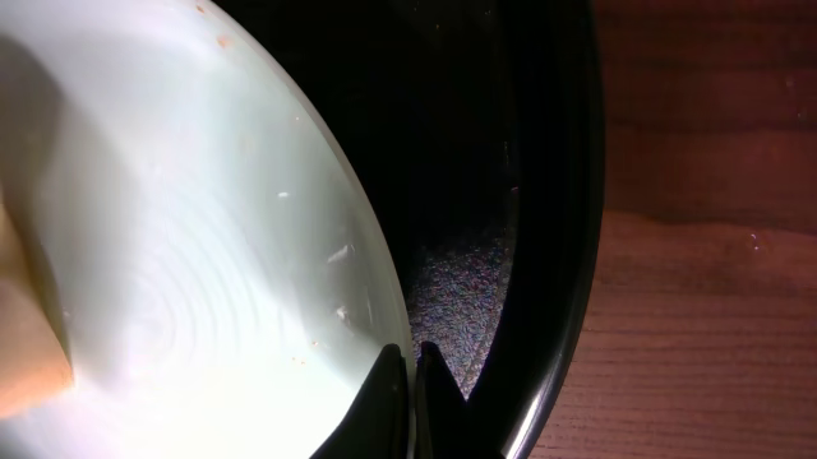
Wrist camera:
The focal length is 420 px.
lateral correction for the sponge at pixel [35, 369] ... Left by 4.3 in.
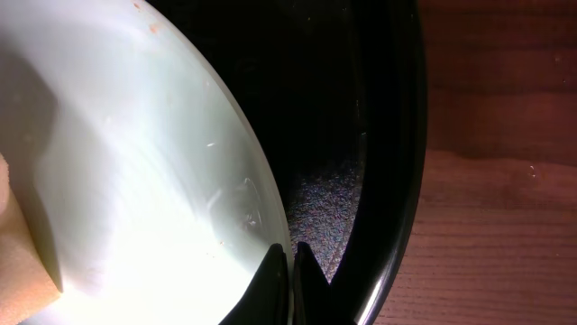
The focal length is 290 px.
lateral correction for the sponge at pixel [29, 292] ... Left by 4.2 in.
